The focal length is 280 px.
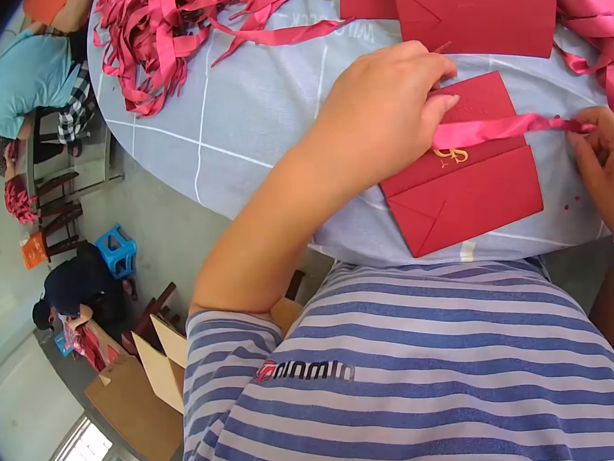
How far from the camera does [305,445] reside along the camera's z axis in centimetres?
12.1

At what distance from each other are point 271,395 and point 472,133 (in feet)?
0.80

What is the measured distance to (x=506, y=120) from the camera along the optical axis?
7.06 inches

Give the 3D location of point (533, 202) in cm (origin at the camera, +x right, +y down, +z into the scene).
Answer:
(20.4, -3.0, 19.6)

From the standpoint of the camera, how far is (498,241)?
22.1 cm

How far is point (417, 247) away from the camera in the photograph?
25.2cm

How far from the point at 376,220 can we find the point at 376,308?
0.10 meters

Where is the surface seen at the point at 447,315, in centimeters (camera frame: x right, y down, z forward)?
(9.3, 5.8, 16.7)

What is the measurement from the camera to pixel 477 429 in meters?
0.10

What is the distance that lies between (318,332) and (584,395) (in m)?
0.19

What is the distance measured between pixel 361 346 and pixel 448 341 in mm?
57

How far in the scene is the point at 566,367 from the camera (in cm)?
10.4

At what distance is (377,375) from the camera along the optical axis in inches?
5.90

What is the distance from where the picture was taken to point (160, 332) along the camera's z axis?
62.7 centimetres

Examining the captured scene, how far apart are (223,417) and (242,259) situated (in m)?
0.11

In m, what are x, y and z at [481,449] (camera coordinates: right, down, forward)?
(0.076, 0.107, 0.085)

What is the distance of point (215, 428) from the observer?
0.473 ft
